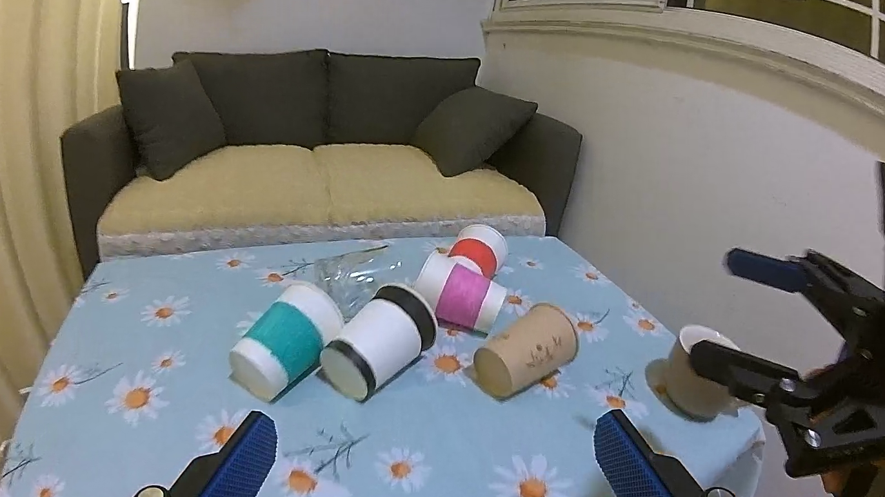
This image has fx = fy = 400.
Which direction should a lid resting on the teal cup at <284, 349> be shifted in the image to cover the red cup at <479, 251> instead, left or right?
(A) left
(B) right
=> B
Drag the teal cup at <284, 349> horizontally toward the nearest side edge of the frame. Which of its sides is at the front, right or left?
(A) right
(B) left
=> B
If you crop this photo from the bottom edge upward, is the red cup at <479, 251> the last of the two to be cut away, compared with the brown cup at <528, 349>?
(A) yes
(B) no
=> A
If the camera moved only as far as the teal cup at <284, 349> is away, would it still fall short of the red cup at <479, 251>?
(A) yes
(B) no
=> A
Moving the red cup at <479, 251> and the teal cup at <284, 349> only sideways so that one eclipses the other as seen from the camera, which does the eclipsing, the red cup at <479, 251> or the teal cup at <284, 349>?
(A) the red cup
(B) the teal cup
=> B
